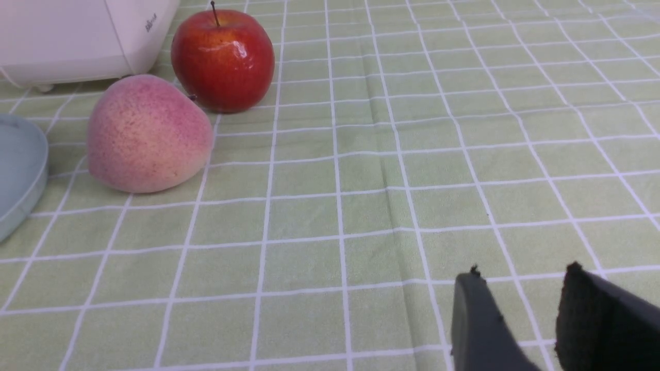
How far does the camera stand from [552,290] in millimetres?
253

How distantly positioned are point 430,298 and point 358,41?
0.316m

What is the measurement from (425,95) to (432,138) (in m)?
0.063

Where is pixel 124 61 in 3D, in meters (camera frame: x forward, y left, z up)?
(0.402, 0.184, 0.113)

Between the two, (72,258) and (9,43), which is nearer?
(72,258)

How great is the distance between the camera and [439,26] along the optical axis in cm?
50.0

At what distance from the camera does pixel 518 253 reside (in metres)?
0.272

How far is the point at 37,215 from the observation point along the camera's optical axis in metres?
0.318

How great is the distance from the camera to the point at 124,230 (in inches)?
11.94

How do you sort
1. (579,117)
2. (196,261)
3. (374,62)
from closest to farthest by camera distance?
(196,261) < (579,117) < (374,62)

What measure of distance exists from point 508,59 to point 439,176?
0.611ft

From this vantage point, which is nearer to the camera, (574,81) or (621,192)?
(621,192)

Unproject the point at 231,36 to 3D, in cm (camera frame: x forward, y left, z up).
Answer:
(35.2, 8.1, 11.8)

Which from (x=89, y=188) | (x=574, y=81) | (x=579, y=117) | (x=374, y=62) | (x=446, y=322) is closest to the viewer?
(x=446, y=322)

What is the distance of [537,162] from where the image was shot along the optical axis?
0.329m

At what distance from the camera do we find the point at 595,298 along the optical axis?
95 mm

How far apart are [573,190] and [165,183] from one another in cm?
26.7

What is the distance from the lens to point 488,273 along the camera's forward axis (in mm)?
263

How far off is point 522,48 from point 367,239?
28.8cm

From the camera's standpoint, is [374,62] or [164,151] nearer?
[164,151]

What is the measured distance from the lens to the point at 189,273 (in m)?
0.275

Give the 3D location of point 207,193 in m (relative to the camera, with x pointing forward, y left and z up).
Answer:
(0.325, 0.092, 0.000)

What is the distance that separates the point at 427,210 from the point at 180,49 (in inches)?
8.75
